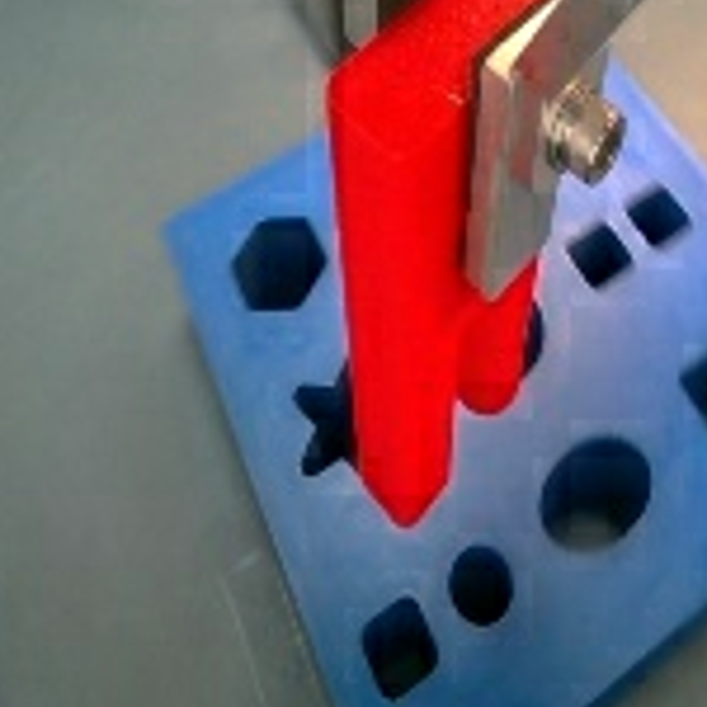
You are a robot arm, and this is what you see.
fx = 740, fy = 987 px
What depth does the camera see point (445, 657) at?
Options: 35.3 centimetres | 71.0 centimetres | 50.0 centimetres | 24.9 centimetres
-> 24.9 centimetres
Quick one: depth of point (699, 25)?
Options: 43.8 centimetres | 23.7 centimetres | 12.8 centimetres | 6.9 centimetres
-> 43.8 centimetres
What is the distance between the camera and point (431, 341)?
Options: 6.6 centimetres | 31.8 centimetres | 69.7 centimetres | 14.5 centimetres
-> 14.5 centimetres
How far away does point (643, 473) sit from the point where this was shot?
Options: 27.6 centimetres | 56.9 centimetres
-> 27.6 centimetres
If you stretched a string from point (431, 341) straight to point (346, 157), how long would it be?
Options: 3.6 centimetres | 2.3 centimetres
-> 3.6 centimetres
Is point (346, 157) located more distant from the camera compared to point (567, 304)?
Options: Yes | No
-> No
